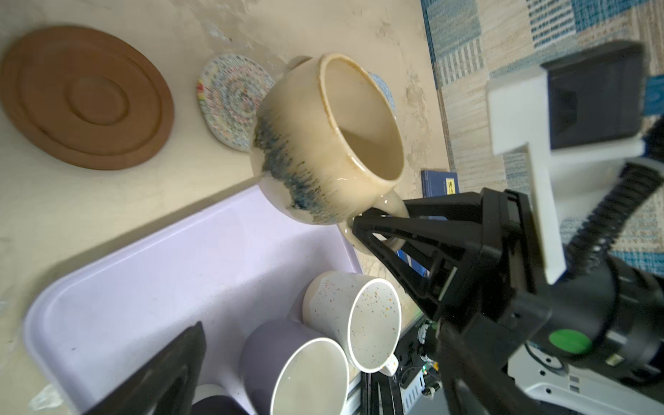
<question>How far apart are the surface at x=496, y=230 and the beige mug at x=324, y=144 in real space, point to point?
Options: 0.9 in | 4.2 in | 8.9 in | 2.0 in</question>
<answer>4.2 in</answer>
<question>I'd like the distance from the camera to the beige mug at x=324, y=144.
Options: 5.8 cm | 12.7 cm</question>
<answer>12.7 cm</answer>
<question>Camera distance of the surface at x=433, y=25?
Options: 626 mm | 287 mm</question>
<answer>626 mm</answer>
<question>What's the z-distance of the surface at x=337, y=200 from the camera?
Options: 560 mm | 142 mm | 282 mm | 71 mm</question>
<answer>142 mm</answer>
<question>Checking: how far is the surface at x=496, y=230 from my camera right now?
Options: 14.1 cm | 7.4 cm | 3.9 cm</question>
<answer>14.1 cm</answer>
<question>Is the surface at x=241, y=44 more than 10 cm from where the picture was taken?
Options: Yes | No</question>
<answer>Yes</answer>
